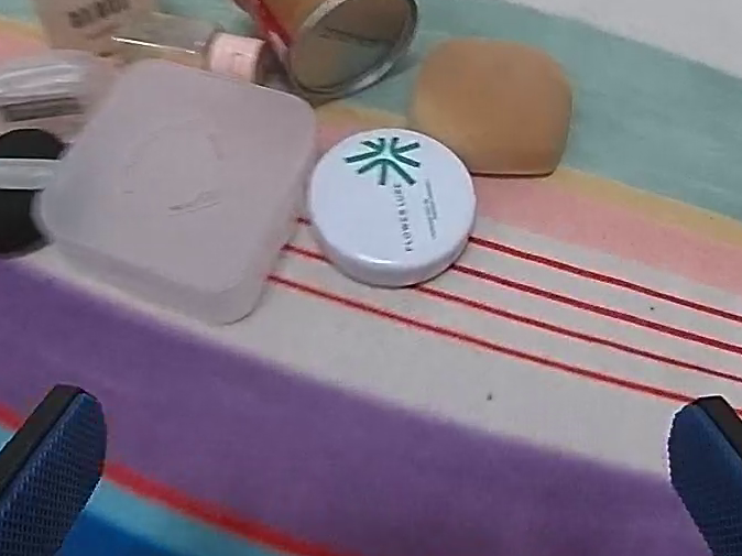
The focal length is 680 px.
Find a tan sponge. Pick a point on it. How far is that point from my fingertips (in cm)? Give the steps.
Where the fingertips would meet: pixel (389, 389), depth ~ 12.9 cm
Tan sponge: pixel (492, 101), depth ~ 25.5 cm
Forward = object depth - fingertip depth = 25.5 - 12.9 = 12.6 cm
Right of the fingertips ~ 4.0 cm
Down from the fingertips ~ -7.5 cm
Total distance = sqrt(forward**2 + right**2 + down**2) = sqrt(12.6**2 + 4.0**2 + (-7.5)**2) = 15.2 cm
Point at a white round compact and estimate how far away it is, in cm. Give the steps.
Position in the image: (389, 200)
Opposite edges: (308, 208), (475, 208)
Span in pixels = 475 - 308 = 167 px
True span ~ 5.6 cm
Depth = focal length * true span / span in pixels = 680 * 5.6 / 167 = 22.8 cm
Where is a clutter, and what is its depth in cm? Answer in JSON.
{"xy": [327, 7], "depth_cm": 23.0}
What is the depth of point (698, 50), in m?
0.302
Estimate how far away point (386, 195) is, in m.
0.229
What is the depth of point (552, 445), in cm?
20.1
